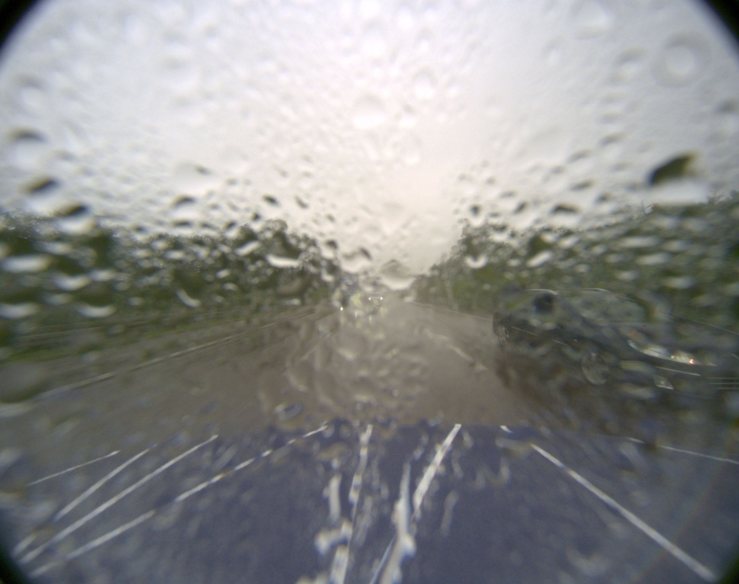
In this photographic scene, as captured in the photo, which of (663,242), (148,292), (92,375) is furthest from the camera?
(663,242)

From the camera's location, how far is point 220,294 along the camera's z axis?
96.1ft

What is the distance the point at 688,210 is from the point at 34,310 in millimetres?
53639

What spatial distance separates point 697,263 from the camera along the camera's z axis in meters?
5.75

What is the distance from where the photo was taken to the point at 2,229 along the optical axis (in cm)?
4339

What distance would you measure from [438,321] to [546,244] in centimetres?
3942

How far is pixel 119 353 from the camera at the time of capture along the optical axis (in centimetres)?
843

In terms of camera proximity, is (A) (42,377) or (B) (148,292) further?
(B) (148,292)

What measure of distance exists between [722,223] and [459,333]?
2829cm

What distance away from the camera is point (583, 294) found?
32.0 feet

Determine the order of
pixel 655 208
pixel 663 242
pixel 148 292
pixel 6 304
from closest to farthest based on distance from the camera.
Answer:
pixel 6 304 < pixel 148 292 < pixel 663 242 < pixel 655 208

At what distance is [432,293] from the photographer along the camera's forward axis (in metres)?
30.7

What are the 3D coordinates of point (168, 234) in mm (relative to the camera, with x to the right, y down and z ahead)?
(-55487, -16377, 70959)

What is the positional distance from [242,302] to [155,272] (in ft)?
139

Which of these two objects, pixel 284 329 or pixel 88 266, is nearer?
pixel 284 329

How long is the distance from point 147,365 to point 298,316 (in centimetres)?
1349

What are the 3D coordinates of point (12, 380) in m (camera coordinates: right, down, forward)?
(-7.96, 1.91, 5.77)

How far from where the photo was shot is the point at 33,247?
44022mm

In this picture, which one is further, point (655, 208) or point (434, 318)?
point (655, 208)

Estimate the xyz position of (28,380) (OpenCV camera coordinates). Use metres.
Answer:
(-7.56, 1.90, 5.74)

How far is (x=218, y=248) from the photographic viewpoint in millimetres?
66912

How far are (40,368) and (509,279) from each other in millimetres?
21164

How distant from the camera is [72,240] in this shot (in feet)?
151
